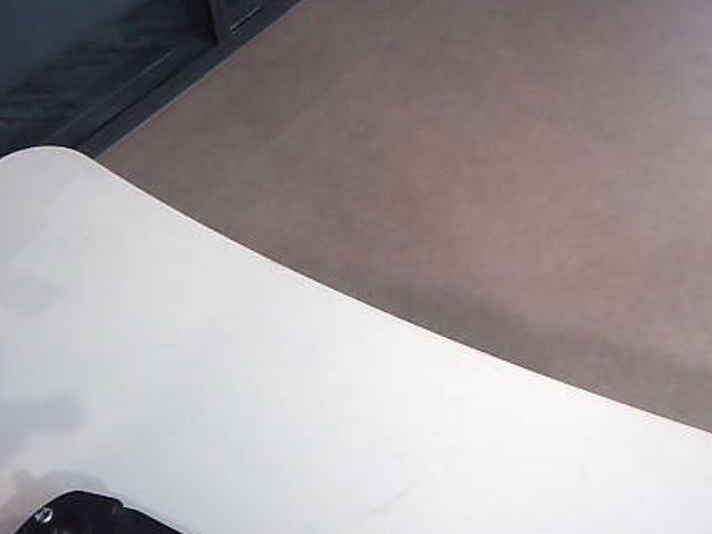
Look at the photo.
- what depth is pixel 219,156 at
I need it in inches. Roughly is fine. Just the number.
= 74
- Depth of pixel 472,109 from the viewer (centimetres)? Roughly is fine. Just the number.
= 196
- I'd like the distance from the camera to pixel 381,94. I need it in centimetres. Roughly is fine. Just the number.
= 202
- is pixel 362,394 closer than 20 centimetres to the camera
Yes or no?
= no
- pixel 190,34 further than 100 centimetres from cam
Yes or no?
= yes
